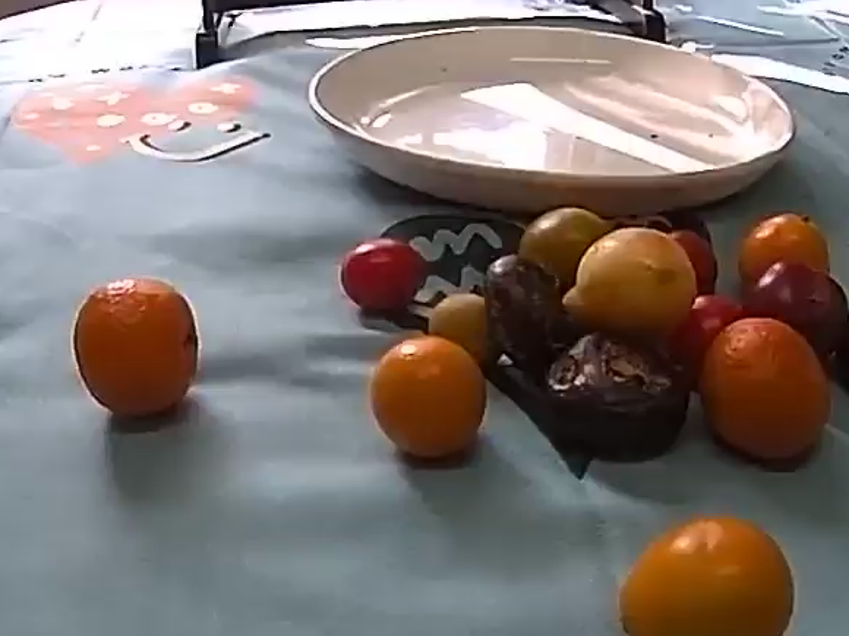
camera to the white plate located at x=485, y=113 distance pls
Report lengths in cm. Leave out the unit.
48.7
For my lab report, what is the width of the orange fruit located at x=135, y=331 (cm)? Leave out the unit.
4.0
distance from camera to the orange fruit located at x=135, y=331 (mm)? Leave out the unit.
273
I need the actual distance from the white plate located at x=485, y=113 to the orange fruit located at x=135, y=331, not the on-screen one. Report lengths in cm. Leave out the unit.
28.9
